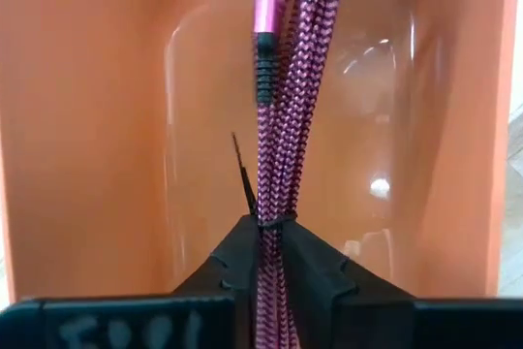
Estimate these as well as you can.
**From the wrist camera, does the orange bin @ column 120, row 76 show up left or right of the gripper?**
left

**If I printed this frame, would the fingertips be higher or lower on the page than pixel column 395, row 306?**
higher

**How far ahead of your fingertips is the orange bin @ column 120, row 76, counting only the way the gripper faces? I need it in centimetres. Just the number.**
5.0

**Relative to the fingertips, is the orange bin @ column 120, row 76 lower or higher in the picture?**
higher

